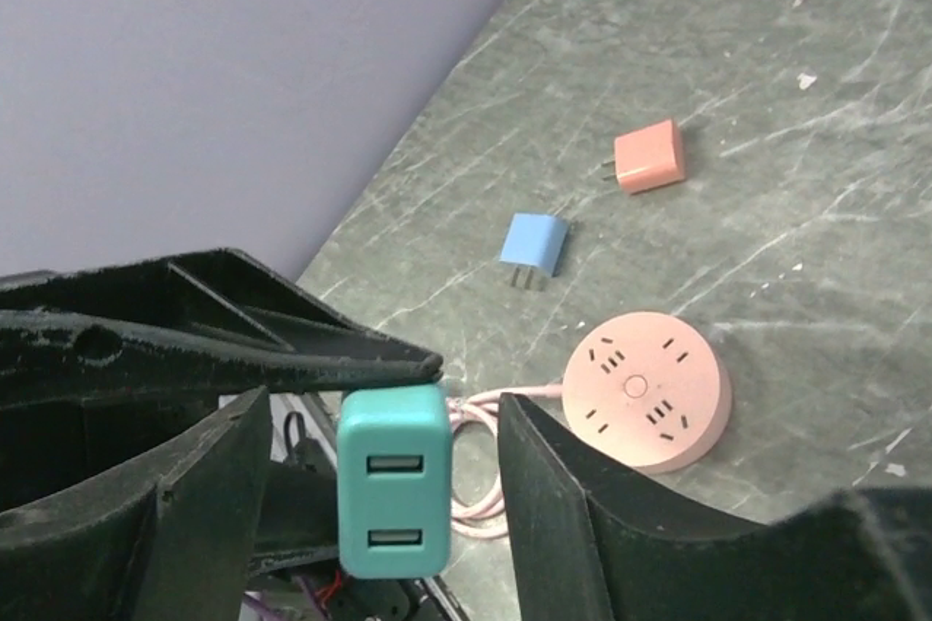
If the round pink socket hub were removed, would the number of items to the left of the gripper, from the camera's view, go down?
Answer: no
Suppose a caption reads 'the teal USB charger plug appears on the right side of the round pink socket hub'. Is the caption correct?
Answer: no
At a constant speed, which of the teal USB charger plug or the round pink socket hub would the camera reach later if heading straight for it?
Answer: the round pink socket hub
